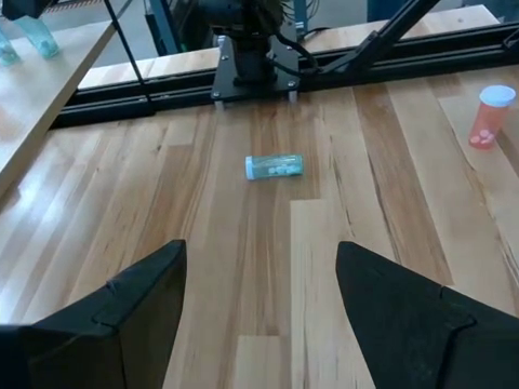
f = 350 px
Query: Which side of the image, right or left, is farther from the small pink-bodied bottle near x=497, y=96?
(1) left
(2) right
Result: 1
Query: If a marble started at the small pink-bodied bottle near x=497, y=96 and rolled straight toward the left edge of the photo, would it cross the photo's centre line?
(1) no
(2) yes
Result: 2
